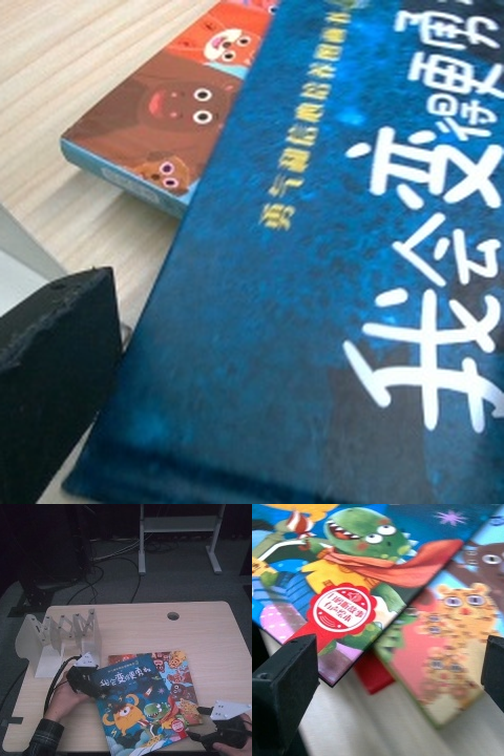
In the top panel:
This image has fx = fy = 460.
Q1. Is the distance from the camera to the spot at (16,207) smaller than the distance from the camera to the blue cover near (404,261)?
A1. No

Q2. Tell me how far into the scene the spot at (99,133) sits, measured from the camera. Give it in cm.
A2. 14.1 centimetres, roughly.

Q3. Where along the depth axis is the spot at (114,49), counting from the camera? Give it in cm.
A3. That's 20.3 centimetres.

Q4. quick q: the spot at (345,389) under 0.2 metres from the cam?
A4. Yes

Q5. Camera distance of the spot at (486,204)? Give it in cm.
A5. 10.6 centimetres from the camera.

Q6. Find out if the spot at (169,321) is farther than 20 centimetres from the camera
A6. No

